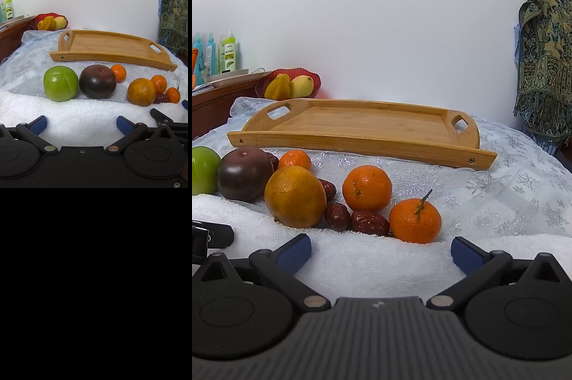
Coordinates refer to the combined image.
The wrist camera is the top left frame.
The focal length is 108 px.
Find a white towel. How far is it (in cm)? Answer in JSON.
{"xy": [68, 115], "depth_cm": 14.8}
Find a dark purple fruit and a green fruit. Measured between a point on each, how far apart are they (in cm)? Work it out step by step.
Dark purple fruit: pixel (97, 81), depth ~ 16.6 cm
Green fruit: pixel (60, 83), depth ~ 15.0 cm
Gap across the image ~ 5.4 cm
Depth gap = 16.6 - 15.0 = 1.6 cm
Total distance = sqrt(gap across the image**2 + depth gap**2) = sqrt(5.4**2 + 1.6**2) = 5.6 cm
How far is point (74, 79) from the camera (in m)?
0.164
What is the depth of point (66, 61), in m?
0.258
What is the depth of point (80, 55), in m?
0.243
